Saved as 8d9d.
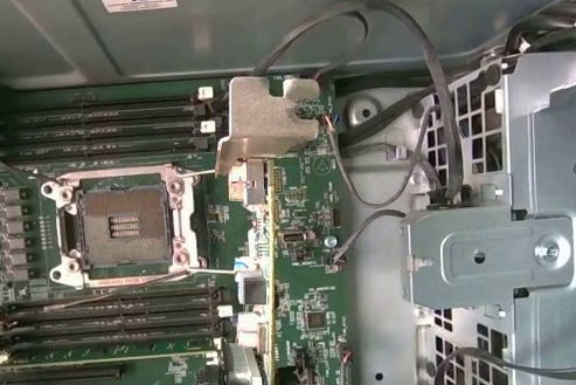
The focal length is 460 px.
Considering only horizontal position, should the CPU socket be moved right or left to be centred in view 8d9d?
Right.
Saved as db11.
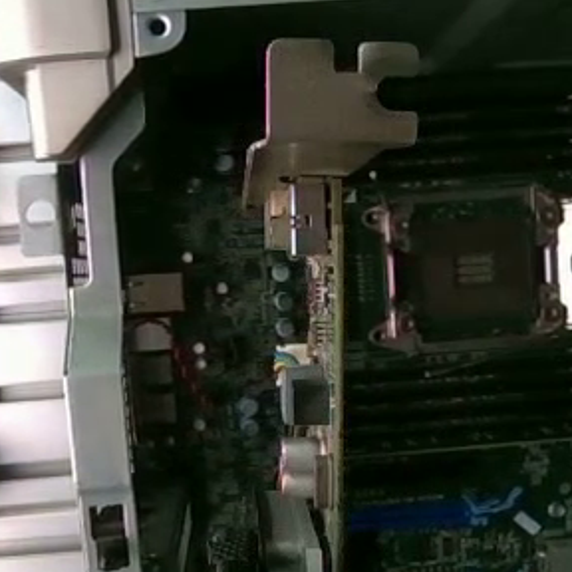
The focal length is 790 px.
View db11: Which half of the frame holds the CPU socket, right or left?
Right.
